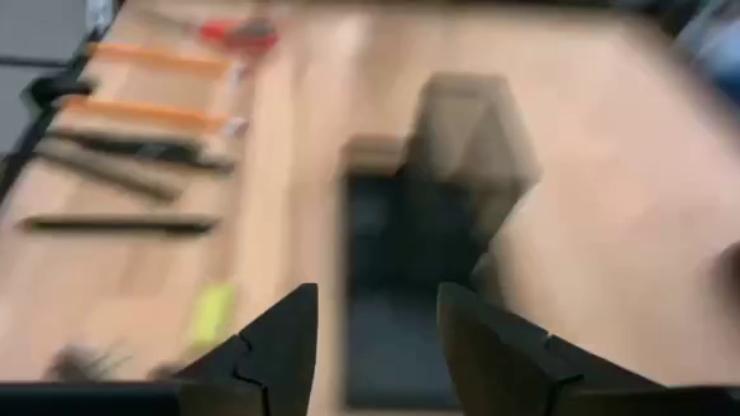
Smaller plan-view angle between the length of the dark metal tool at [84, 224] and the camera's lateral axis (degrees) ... 6
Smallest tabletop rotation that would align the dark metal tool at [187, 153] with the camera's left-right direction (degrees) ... 4
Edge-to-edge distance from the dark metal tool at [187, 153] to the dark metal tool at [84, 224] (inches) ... 2
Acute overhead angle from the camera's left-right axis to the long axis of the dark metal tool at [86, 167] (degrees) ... 17
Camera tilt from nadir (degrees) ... 40
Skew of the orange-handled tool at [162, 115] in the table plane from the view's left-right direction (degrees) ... 4
